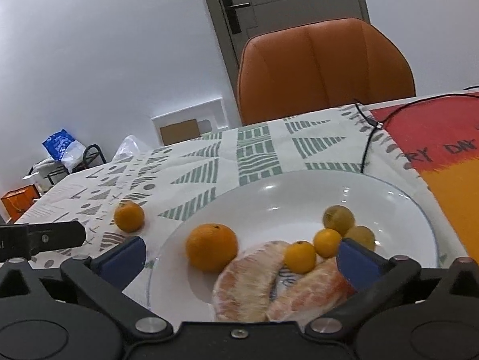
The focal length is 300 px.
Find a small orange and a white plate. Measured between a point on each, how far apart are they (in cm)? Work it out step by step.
Small orange: at (212, 243), depth: about 22.7 cm
White plate: at (285, 206), depth: about 27.5 cm
Offset in the image plane: about 6.9 cm
Depth offset = 27.5 - 22.7 = 4.8 cm
Total distance = sqrt(offset in the image plane^2 + depth offset^2) = sqrt(6.9^2 + 4.8^2) = 8.4 cm
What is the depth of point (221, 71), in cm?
166.6
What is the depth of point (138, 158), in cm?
57.6
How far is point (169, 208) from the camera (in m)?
0.36
